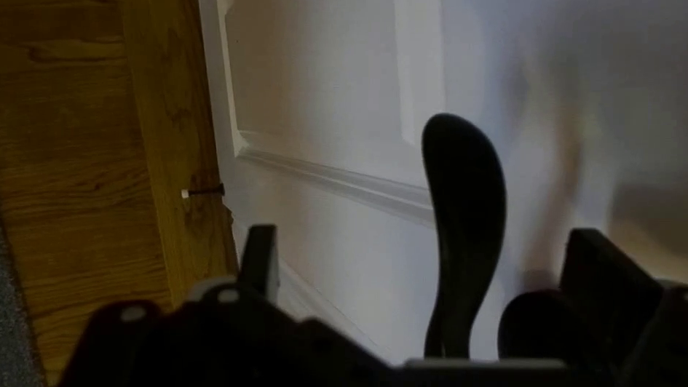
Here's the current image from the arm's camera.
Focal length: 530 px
dist the surface at (584, 19) to the surface at (648, 215)? Give it in centimeters. Digits only.
Answer: 7.2
How far is the surface at (648, 215) from me, looking through this camera? Give it in centimeters. Digits only.
Answer: 18.2
How long would a straight line from the surface at (333, 363) to the surface at (95, 287) be? Give it in centimeters. Digits only.
Answer: 104.4
Is it the surface at (95, 287) or the surface at (536, 214) that's farther from the camera?
Answer: surface at (95, 287)
Please tell me the depth of the surface at (333, 363) as seen from the camera. Give it in centimeters. Digits only.
Answer: 8.7
Could you figure out which of the surface at (159, 175) and the surface at (584, 19) is farther away?
Answer: surface at (159, 175)
what depth is the surface at (66, 209) at
Give it in centimeters. Digits only.
Answer: 97.0
How far are the surface at (536, 214) and the surface at (66, 209) from each other? Give it in centimeters. Digits only.
Answer: 94.9
